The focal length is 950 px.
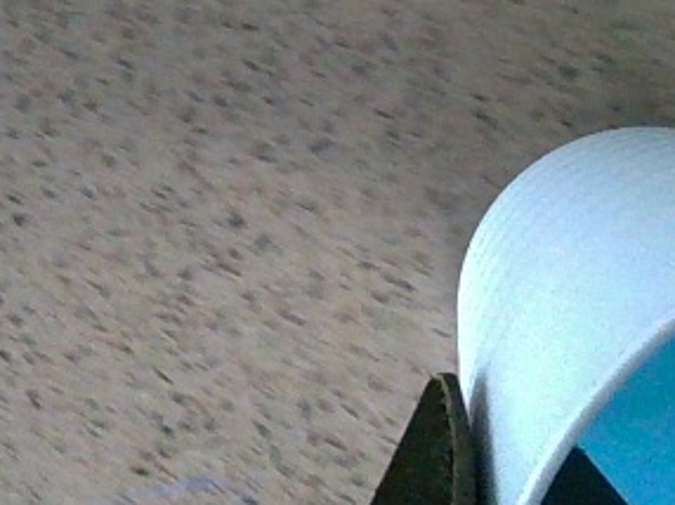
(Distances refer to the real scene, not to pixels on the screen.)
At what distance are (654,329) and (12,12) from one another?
0.150m

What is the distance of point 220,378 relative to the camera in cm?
18.5

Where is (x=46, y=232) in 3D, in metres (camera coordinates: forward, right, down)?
(0.184, -0.056, -0.004)

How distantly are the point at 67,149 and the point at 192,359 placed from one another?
47mm

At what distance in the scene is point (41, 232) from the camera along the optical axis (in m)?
0.184

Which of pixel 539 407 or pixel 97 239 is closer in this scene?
pixel 539 407

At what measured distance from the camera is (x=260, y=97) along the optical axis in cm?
18.1

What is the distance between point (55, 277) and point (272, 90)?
0.055m

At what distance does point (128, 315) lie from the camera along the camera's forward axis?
7.26 inches

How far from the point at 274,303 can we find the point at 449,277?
0.034m

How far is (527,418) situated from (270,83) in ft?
0.379

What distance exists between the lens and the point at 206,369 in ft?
0.606

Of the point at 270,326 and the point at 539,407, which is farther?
the point at 270,326

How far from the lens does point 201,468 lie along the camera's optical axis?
186mm

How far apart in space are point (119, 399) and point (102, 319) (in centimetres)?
1.6

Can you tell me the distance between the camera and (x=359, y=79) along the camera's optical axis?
18.0 cm

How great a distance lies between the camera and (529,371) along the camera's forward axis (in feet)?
0.284

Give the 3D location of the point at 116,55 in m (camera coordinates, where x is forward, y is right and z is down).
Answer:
(0.181, -0.042, -0.038)

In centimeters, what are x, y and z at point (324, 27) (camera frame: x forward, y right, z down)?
(18.0, -0.2, -4.3)

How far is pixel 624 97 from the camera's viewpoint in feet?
0.588
